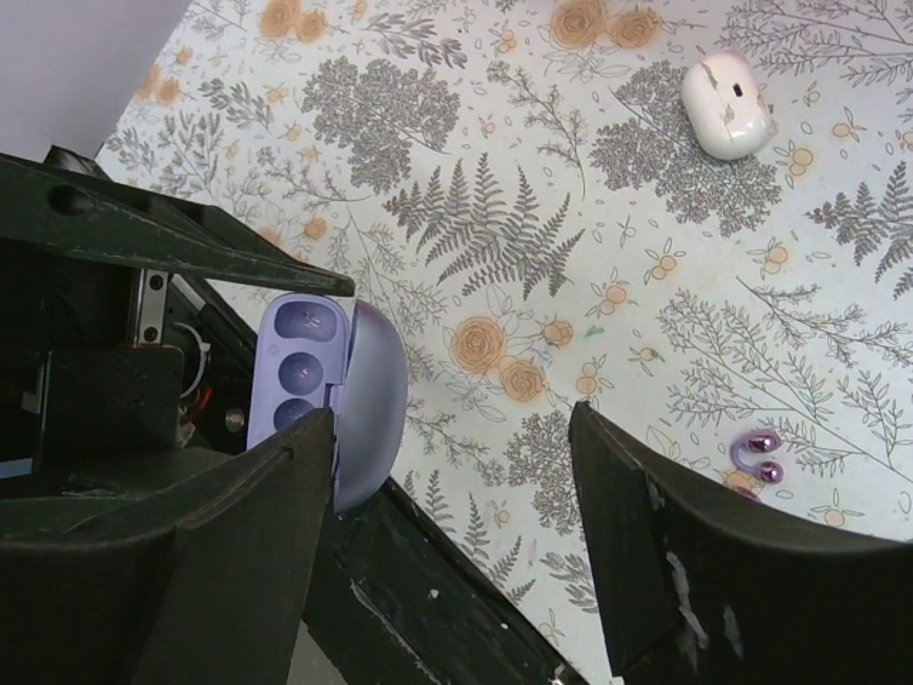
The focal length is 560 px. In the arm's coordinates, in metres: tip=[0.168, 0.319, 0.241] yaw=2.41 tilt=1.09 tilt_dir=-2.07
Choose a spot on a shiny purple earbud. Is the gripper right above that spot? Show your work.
Shiny purple earbud: at (759, 443)
Where the gripper would land: (596, 434)
Offset right in the picture ≈ 0.091 m
Offset up in the picture ≈ -0.006 m
Picture right, in the arm's axes = (cos(yaw), sin(yaw)) = (cos(2.41), sin(2.41)) = (-0.744, 0.668)
Picture up, in the arm's axes = (-sin(yaw), cos(yaw)) = (-0.668, -0.744)
Move = offset right × picture right + offset up × picture up = 0.091 × (-0.744, 0.668) + (-0.006) × (-0.668, -0.744) = (-0.064, 0.065) m
Goal = tip + move = (0.168, 0.319) + (-0.064, 0.065) = (0.104, 0.384) m
Distance to move = √((-0.064)² + 0.065²) = 0.091 m
Lined up (within 0.02 m)? 0.091 ≥ 0.02, so no
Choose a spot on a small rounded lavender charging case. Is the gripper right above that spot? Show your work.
Small rounded lavender charging case: at (318, 360)
Where the gripper would land: (596, 434)
Offset right in the picture ≈ -0.044 m
Offset up in the picture ≈ 0.018 m
Picture right, in the arm's axes = (cos(yaw), sin(yaw)) = (cos(2.41), sin(2.41)) = (-0.744, 0.668)
Picture up, in the arm's axes = (-sin(yaw), cos(yaw)) = (-0.668, -0.744)
Move = offset right × picture right + offset up × picture up = -0.044 × (-0.744, 0.668) + 0.018 × (-0.668, -0.744) = (0.021, -0.043) m
Goal = tip + move = (0.168, 0.319) + (0.021, -0.043) = (0.189, 0.276) m
Distance to move = √(0.021² + (-0.043)²) = 0.048 m
Lined up (within 0.02 m)? 0.048 ≥ 0.02, so no
